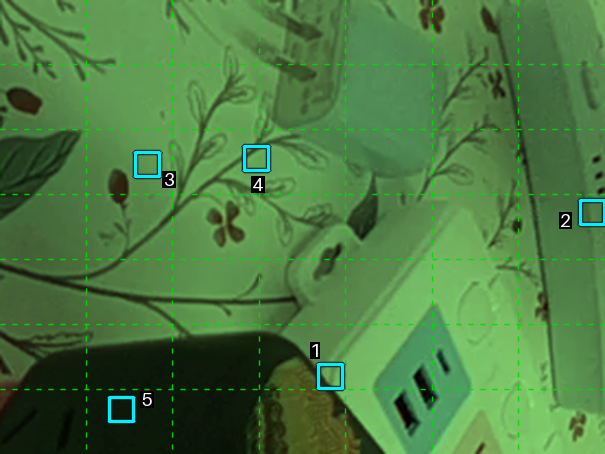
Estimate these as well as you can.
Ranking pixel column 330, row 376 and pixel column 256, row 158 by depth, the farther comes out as pixel column 256, row 158.
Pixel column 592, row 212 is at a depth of 28 cm.
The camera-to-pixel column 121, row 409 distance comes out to 10 cm.
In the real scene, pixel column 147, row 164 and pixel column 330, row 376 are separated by 7 cm, point to point.
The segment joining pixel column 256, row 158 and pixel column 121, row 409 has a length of 11 cm.
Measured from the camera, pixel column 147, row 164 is 18 cm away.
